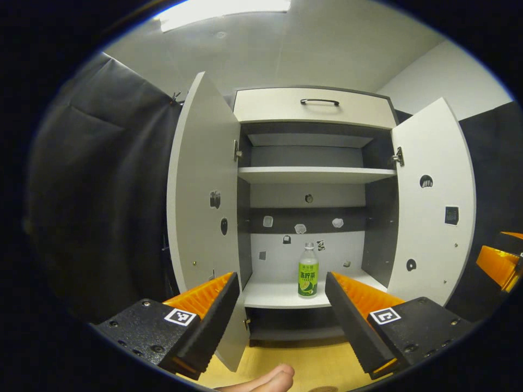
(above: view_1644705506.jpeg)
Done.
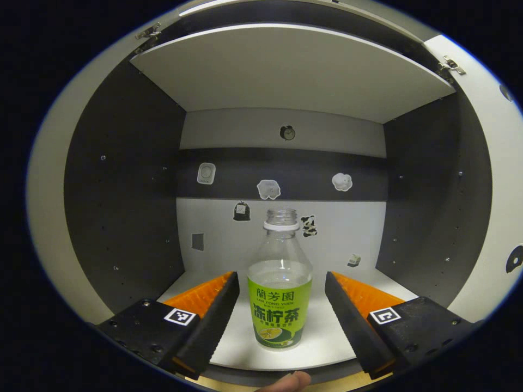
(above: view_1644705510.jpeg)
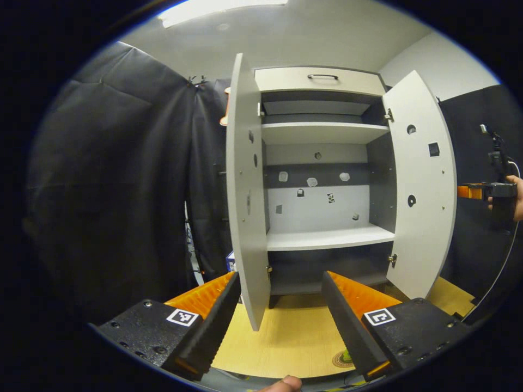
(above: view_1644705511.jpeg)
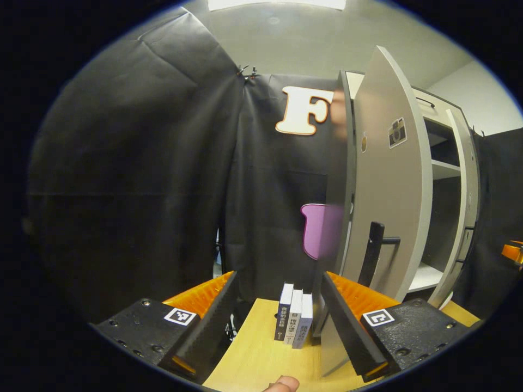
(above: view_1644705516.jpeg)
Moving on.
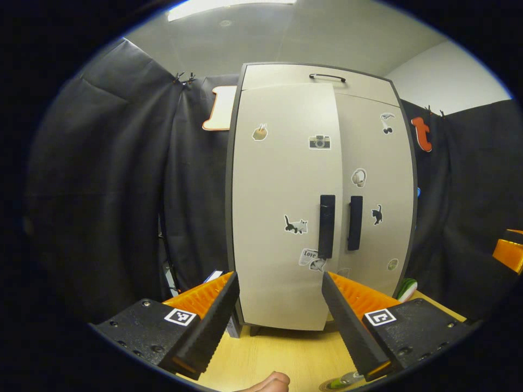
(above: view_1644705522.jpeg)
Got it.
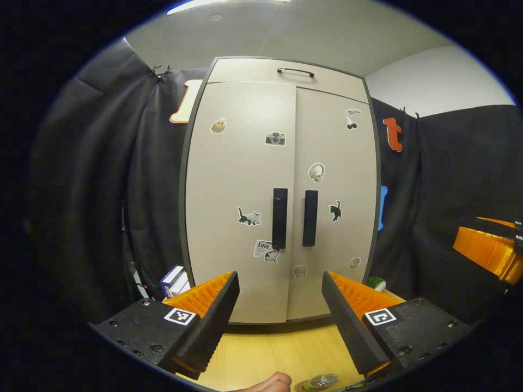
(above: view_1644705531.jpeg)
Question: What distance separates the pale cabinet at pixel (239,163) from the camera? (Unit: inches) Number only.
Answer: 14.5

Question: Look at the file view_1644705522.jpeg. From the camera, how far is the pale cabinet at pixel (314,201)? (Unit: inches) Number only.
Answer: 14.3

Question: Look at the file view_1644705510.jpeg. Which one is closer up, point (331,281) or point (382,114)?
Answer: point (331,281)

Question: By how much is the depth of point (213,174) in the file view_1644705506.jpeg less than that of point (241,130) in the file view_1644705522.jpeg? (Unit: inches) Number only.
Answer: 3.9

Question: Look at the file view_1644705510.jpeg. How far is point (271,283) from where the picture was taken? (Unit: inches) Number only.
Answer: 4.8

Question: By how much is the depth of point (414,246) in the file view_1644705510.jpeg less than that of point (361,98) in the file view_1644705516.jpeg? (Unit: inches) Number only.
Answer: 2.7

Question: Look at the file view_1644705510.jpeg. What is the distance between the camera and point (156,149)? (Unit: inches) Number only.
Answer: 10.2

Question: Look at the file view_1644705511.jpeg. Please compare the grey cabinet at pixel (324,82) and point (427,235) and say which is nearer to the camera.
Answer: point (427,235)

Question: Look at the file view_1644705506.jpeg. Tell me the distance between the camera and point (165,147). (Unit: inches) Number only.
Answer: 29.7

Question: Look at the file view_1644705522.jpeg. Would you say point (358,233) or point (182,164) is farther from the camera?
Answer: point (182,164)

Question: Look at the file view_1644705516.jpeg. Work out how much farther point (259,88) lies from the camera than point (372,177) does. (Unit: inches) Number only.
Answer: 19.7

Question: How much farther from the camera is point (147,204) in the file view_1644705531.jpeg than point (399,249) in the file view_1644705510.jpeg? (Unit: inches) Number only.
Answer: 17.1

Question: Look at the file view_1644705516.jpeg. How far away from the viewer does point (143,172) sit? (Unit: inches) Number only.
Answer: 12.6

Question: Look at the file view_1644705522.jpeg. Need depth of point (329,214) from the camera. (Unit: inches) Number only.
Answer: 13.2

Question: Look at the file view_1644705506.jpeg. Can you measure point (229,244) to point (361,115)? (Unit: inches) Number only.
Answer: 21.3

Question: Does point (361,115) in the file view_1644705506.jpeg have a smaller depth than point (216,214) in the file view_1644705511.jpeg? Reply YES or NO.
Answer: YES.

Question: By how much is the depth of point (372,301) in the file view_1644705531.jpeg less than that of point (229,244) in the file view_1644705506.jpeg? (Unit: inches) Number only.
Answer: 11.4

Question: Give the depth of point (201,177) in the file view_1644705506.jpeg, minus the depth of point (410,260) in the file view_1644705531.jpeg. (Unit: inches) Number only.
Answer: -18.9

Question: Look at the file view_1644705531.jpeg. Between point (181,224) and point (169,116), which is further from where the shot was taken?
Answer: point (169,116)

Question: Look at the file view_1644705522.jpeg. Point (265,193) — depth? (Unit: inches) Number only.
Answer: 15.3

